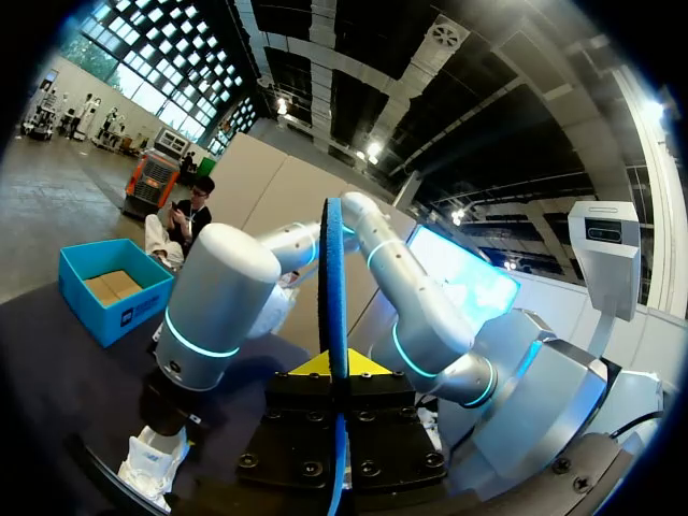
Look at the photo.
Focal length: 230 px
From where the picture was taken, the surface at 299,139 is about 706.0 cm away.
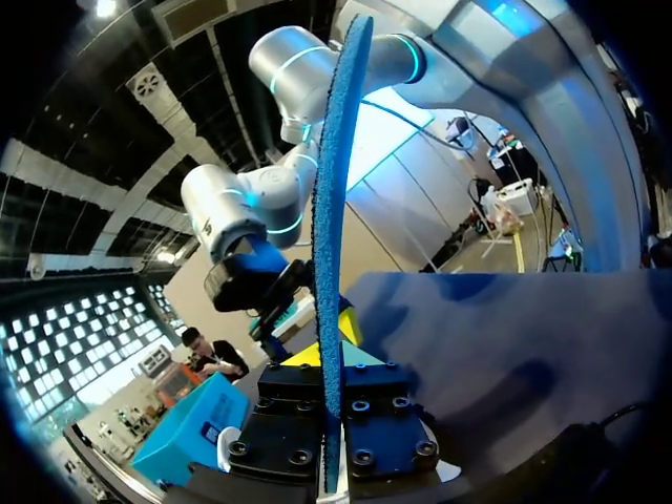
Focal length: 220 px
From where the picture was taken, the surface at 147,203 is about 384.4 cm away.
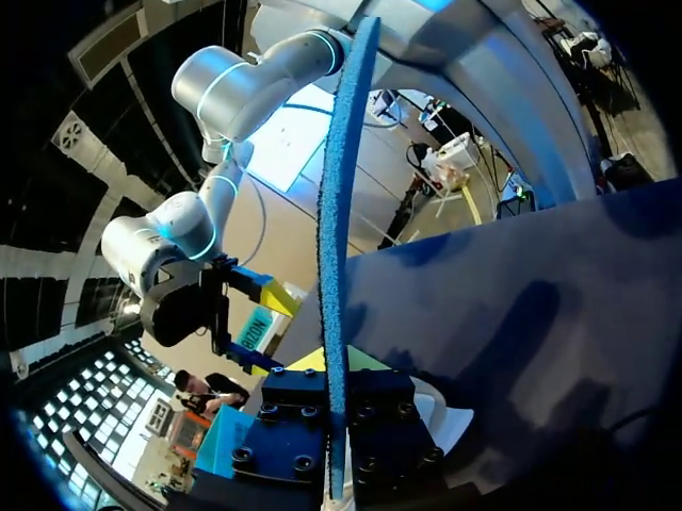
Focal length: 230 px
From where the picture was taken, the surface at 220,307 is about 23.3 cm away.
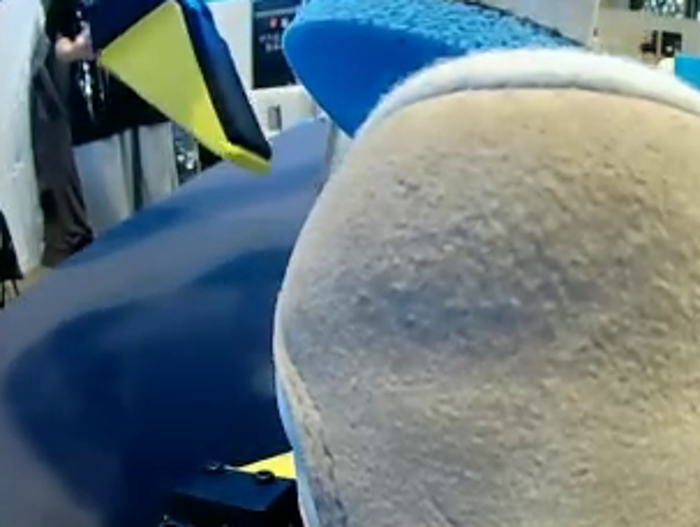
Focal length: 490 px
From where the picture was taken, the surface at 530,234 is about 4.4 cm away.
